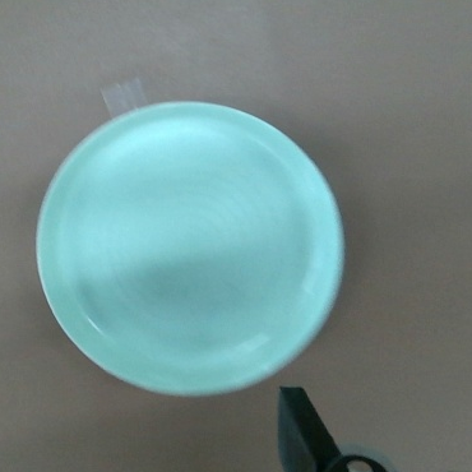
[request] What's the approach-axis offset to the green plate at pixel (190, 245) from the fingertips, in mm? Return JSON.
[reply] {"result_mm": 154}
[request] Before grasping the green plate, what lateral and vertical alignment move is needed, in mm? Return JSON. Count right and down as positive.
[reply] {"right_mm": 27, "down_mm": -28}
